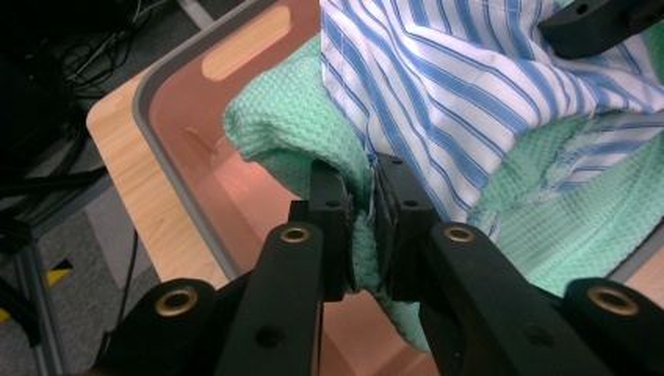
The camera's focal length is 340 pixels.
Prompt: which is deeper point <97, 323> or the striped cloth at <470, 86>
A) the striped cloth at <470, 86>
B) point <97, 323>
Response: B

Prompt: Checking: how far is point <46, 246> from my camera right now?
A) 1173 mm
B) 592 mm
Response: A

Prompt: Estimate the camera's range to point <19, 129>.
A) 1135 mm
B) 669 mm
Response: A

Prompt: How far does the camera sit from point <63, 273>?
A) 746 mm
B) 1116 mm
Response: B

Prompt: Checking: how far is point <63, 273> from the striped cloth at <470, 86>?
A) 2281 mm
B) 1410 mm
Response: B

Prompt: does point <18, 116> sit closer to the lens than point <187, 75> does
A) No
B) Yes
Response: A

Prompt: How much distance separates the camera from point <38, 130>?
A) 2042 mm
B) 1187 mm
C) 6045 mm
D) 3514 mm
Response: B

